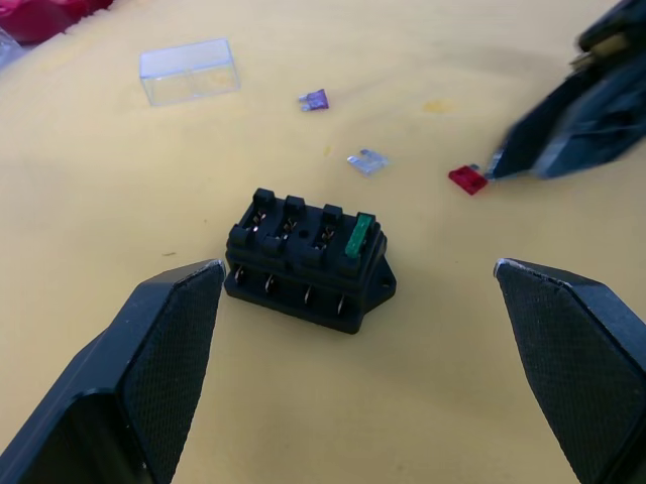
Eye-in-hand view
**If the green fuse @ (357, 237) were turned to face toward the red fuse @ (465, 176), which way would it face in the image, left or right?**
right

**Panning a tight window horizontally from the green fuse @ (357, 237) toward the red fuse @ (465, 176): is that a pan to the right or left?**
right

